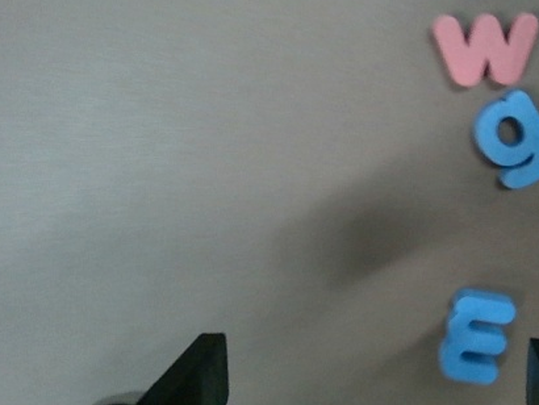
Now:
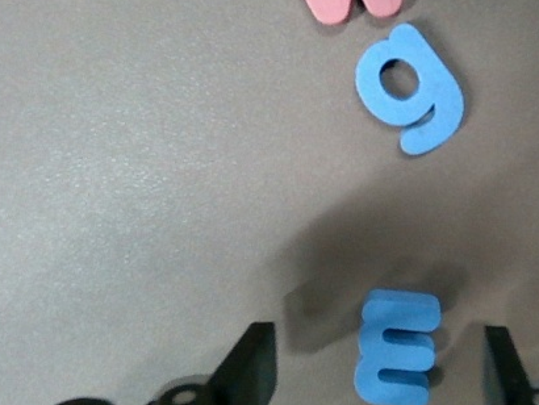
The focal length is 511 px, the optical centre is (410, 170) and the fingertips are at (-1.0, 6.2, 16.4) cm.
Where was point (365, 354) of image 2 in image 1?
[453, 339]
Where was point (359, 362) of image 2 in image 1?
[447, 344]
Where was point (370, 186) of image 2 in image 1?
[472, 208]
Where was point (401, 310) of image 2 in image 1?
[485, 307]
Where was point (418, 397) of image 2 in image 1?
[489, 375]
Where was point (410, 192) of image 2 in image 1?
[502, 216]
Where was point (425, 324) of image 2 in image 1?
[501, 318]
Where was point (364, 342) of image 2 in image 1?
[454, 329]
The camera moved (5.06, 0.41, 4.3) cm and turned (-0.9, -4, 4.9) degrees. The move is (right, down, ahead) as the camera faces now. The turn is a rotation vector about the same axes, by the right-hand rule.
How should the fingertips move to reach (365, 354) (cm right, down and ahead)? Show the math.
Same point in image 1: (453, 339)
Lens distortion: small
With the camera's turn undone = (453, 339) rotated by (0.9, 4, -4.9) degrees = (503, 326)
Disparity in x = 503 - 365 = 138 px
Pixels from centre = 503 - 410 = 93 px
Depth = (focal length * move right - pixels from centre * move ahead) / disparity = (511 * 5.06 - 93 * 4.3) / 138 = (2585.66 - 399.9) / 138 = 2185.76 / 138 = 15.8 cm
Right of the camera = (x - centre x) * depth / focal length = (365 - 410) * 15.8 / 511 = -1.4 cm
Down from the camera = (y - centre y) * depth / focal length = (354 - 170) * 15.8 / 511 = 5.7 cm
Offset = (right, down, depth) - fingertips = (-1.4, 5.7, 15.8) - (-1.0, 6.2, 16.4) = (-0.4, -0.5, -0.6) cm
Between the fingers? yes
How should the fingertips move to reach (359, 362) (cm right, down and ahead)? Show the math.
Same point in image 1: (447, 344)
Lens distortion: small
With the camera's turn undone = (447, 344) rotated by (0.9, 4, -4.9) degrees = (497, 331)
Disparity in x = 497 - 359 = 138 px
Pixels from centre = 497 - 410 = 87 px
Depth = (focal length * move right - pixels from centre * move ahead) / disparity = (511 * 5.06 - 87 * 4.3) / 138 = (2585.66 - 374.1) / 138 = 2211.56 / 138 = 16.0 cm
Right of the camera = (x - centre x) * depth / focal length = (359 - 410) * 16.0 / 511 = -1.6 cm
Down from the camera = (y - centre y) * depth / focal length = (362 - 170) * 16.0 / 511 = 6.0 cm
Offset = (right, down, depth) - fingertips = (-1.6, 6.0, 16.0) - (-1.0, 6.2, 16.4) = (-0.6, -0.2, -0.4) cm
Between the fingers? yes
